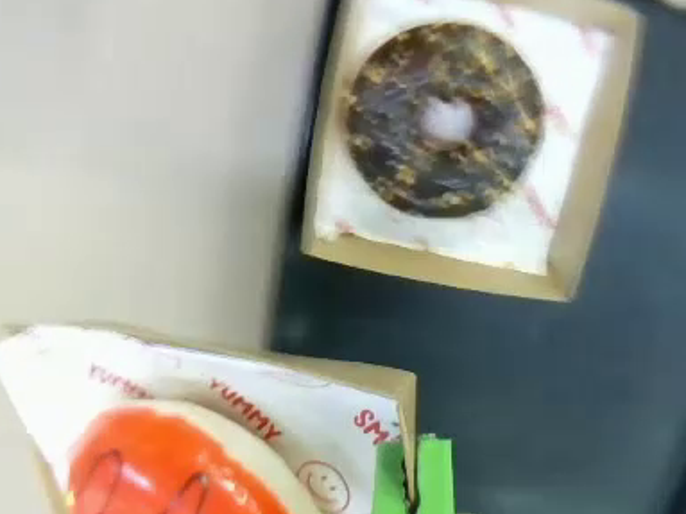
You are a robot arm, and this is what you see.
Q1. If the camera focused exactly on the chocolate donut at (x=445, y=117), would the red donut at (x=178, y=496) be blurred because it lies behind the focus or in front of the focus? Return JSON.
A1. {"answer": "in front of the focus"}

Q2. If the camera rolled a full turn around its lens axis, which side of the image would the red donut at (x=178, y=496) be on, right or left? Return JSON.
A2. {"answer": "left"}

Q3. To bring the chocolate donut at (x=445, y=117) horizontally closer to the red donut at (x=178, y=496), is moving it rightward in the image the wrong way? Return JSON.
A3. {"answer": "yes"}

